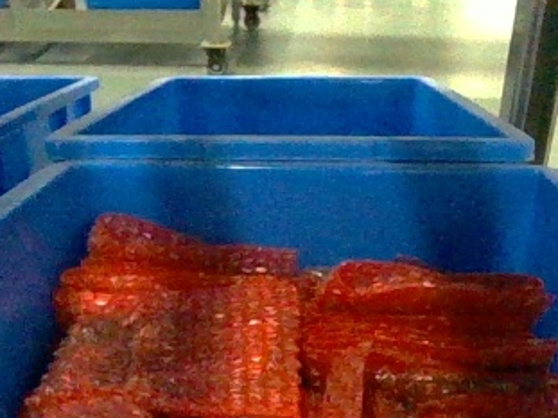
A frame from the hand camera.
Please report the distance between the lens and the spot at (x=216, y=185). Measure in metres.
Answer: ~0.501 metres.
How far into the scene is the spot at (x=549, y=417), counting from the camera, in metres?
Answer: ~0.387 metres.
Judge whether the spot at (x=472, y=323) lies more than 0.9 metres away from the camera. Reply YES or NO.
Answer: NO.
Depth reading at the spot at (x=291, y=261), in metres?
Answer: ~0.470 metres.
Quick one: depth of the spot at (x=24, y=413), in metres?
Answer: ~0.376 metres.
